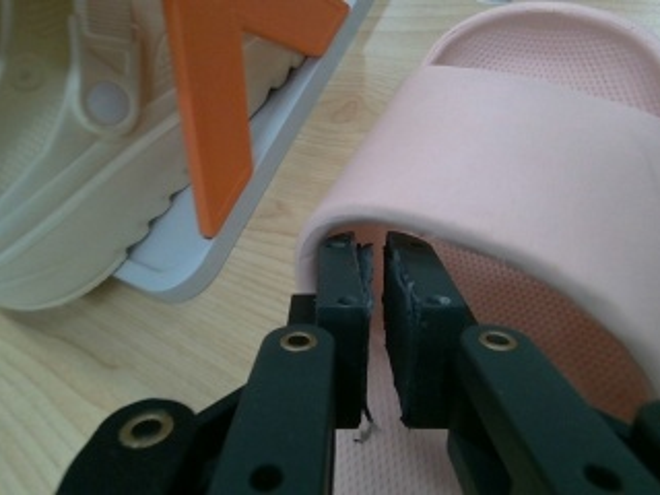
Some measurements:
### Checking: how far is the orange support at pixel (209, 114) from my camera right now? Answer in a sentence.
The camera depth at the orange support at pixel (209, 114) is 172 mm.

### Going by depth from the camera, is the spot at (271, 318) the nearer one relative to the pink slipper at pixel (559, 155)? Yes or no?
No.

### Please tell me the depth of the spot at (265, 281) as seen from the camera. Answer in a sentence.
The distance between the camera and the spot at (265, 281) comes out to 191 mm.

